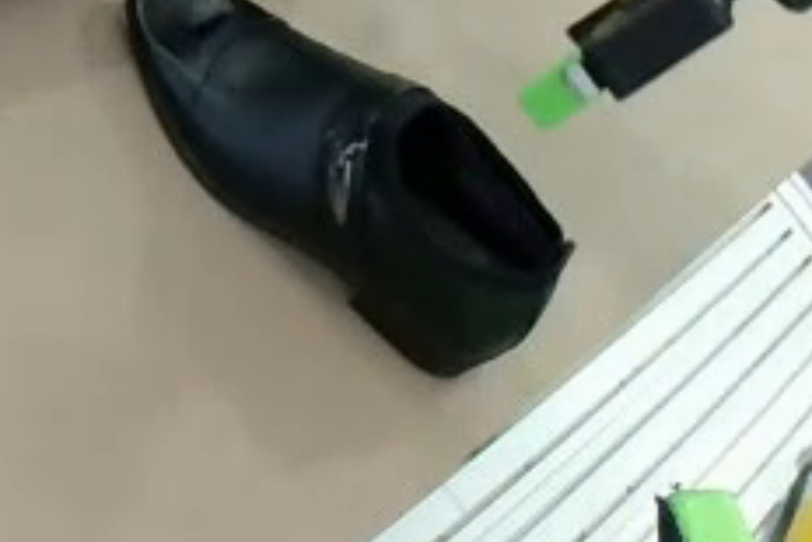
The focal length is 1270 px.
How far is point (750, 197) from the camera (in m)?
0.846
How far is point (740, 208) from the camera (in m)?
0.836
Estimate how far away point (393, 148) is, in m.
0.598
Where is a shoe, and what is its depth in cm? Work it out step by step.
Pixel: (327, 152)
Opposite edges: (268, 233), (398, 77)
Apparent size = √((398 − 268)² + (233 − 77)²) = 203 px
True size ≈ 10.2 cm
Distance from the camera = focal length × true size / apparent size = 1270 × 10.2 / 203 = 63.8 cm
